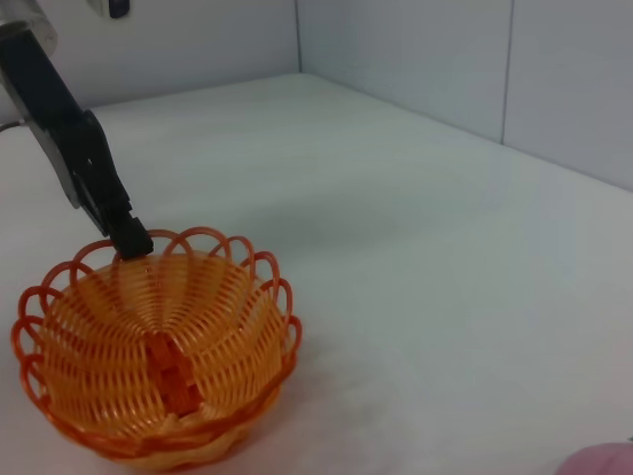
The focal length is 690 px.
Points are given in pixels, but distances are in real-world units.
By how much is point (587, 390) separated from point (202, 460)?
172 mm

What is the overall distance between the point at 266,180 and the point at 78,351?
269mm

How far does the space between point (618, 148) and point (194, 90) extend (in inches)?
21.28

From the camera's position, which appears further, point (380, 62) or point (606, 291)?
point (380, 62)

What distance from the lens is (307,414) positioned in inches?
12.22

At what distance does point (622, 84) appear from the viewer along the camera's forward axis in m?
0.50

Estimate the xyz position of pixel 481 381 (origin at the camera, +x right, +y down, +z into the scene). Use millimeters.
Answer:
(77, 67, 323)

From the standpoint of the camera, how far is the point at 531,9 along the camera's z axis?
0.56 m

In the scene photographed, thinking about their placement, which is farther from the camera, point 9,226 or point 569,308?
point 9,226

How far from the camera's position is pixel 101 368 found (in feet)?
1.09

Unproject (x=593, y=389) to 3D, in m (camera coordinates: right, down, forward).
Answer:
(0.125, 0.068, 0.314)

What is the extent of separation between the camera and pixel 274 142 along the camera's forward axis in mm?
663

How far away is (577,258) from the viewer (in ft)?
1.39

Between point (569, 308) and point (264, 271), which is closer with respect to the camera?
point (569, 308)

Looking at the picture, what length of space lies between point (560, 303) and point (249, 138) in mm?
388

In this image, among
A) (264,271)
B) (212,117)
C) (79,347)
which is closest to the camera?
(79,347)

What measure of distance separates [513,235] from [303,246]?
0.14m

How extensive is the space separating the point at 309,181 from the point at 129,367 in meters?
0.27

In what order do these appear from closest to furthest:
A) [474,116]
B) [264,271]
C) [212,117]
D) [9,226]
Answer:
[264,271] → [9,226] → [474,116] → [212,117]

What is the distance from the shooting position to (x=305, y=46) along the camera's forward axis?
916 millimetres

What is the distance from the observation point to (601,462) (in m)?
0.23

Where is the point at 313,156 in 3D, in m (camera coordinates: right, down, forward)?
(-0.003, -0.073, 0.622)

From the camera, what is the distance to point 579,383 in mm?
317
